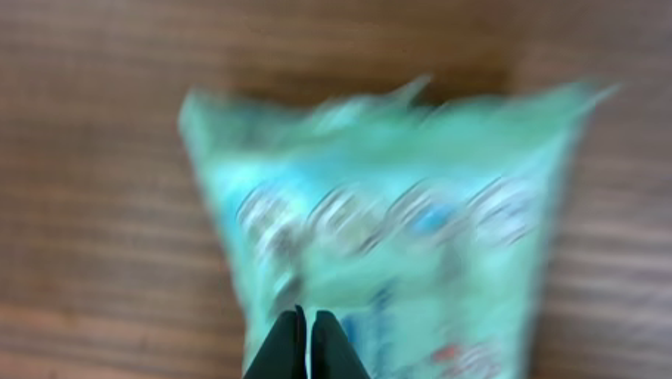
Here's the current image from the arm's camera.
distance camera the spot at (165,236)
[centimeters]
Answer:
13.1 cm
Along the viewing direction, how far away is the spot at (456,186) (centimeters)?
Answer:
10.9 cm
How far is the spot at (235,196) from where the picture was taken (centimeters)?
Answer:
11.3 cm
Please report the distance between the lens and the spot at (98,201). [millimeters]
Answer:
126 mm
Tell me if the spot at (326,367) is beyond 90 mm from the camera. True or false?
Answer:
False
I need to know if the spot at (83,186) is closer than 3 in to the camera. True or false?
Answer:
False
